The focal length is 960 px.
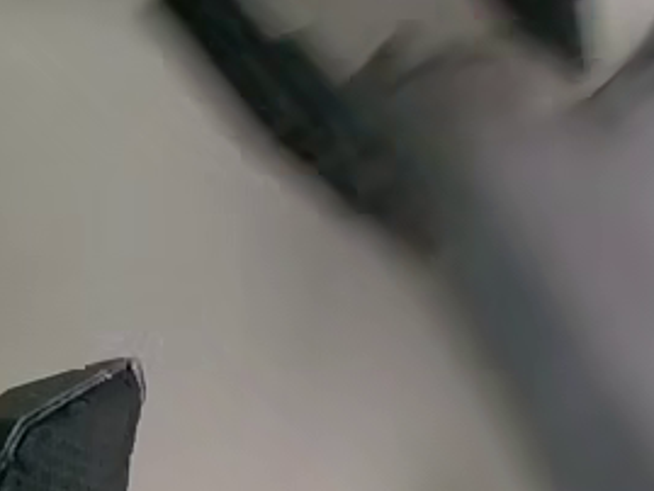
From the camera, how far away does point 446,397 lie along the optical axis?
220mm

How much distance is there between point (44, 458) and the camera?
0.249 feet

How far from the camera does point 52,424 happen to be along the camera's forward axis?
3.08 inches

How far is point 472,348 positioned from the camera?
23.0cm

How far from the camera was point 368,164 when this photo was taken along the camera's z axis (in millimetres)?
223

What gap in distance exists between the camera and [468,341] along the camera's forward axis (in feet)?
0.757
